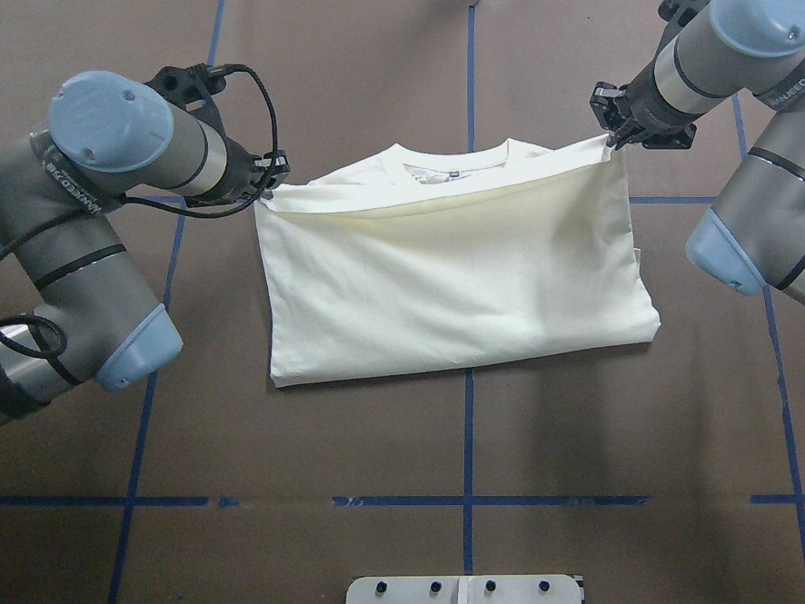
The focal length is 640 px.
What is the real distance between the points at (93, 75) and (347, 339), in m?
0.41
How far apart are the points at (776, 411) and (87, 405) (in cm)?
85.9
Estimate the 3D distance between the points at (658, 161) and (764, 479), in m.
0.45
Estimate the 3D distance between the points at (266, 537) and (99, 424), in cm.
25.8
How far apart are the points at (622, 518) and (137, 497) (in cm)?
57.6
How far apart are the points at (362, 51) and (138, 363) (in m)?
0.63
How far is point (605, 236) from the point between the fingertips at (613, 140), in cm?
13.0
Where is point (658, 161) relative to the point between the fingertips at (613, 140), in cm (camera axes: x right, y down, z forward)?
9.2, 0.2, 13.4
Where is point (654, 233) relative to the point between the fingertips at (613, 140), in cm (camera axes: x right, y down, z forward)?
7.6, 11.1, 9.3
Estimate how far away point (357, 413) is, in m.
0.79
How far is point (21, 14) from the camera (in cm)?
101.3
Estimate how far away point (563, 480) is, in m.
0.76
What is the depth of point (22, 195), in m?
0.50
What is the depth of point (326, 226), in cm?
83.0
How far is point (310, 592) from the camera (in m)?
0.72
